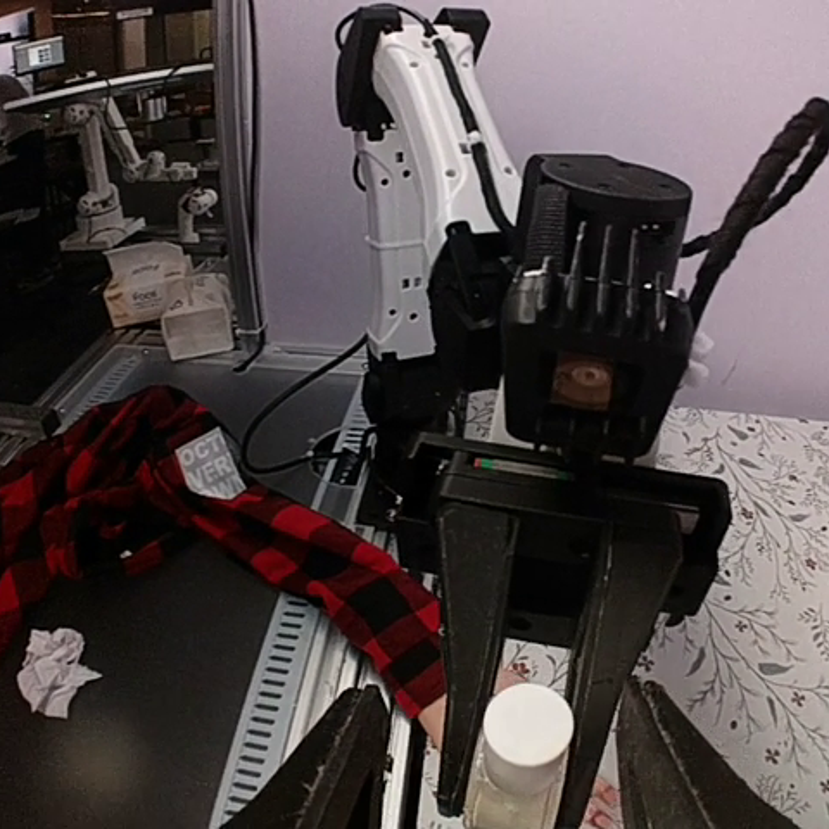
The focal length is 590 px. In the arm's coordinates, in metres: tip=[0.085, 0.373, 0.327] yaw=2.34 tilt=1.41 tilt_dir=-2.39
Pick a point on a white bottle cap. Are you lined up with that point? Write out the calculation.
White bottle cap: pixel (529, 717)
Spot straight below the gripper: (498, 712)
Gap right in the picture ≈ 0.004 m
Gap up in the picture ≈ -0.003 m
Picture right, in the arm's axes = (cos(yaw), sin(yaw)) = (cos(2.34), sin(2.34)) = (-0.696, 0.718)
Picture up, in the arm's axes = (-sin(yaw), cos(yaw)) = (-0.718, -0.696)
Move = gap right · picture right + gap up · picture up = 0.004 · (-0.696, 0.718) + (-0.003) · (-0.718, -0.696) = (-0.001, 0.005) m
New position = tip + move = (0.085, 0.373) + (-0.001, 0.005) = (0.084, 0.378) m
Distance to move = √((-0.001)² + 0.005²) = 0.005 m
Lined up (within 0.02 m)? 0.005 < 0.02, so yes
